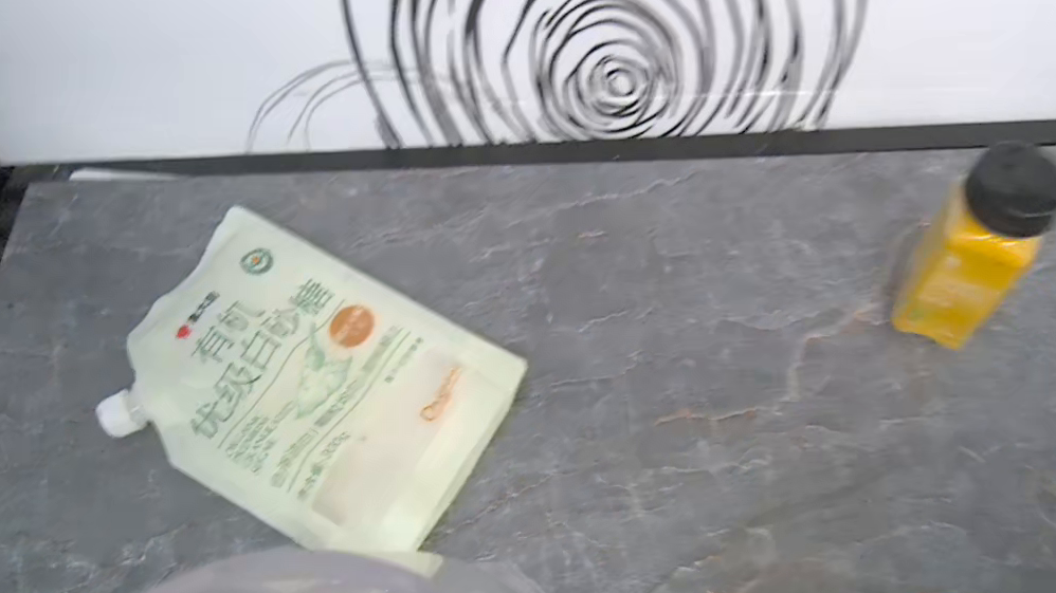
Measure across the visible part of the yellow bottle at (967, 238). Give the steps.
Physical span ≈ 4.6 cm
Edges: (937, 219), (1023, 273)
Span in pixels = sqrt((1023 - 937)^2 + (273 - 219)^2) = 102 px
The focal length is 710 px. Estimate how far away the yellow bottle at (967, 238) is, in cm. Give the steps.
Distance from the camera = focal length * physical span / span in pixels = 710 * 4.6 / 102 = 32.0 cm
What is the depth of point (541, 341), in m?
0.41
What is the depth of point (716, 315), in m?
0.42
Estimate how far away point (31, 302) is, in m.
0.42
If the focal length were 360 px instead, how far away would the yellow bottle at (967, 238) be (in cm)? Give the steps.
Distance from the camera = focal length * physical span / span in pixels = 360 * 4.6 / 102 = 16.2 cm
